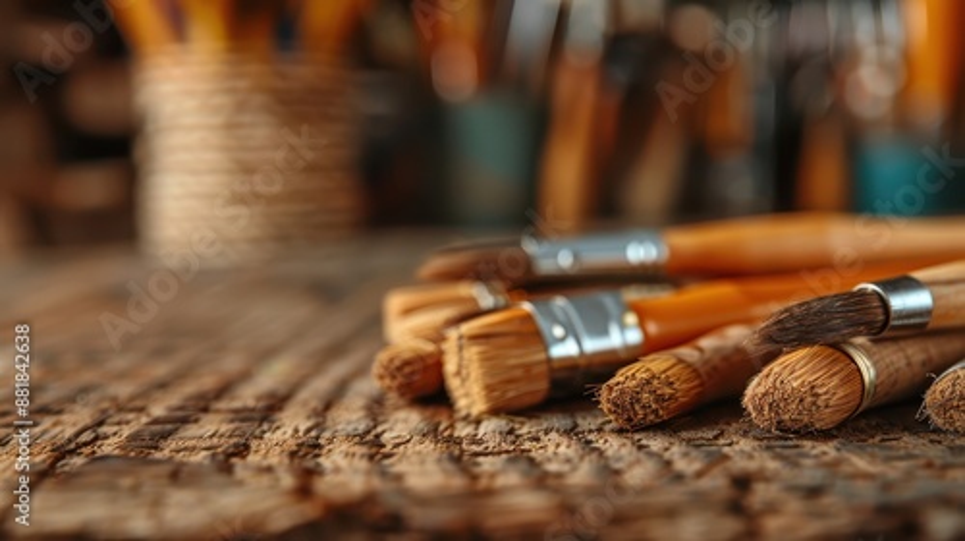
> real length of the brush bristles at x=823, y=321 (cm)? A rough figure will do.
3
> nearer the camera? the silver ferrule at x=597, y=254 or the paintbrush at x=593, y=339
paintbrush
> What would the silver ferrule at x=597, y=254 measure tip to tip (cm)? A rough figure will do.
3
> Determine whether the silver ferrule at x=597, y=254 is narrower than 2 cm. True or false?
true
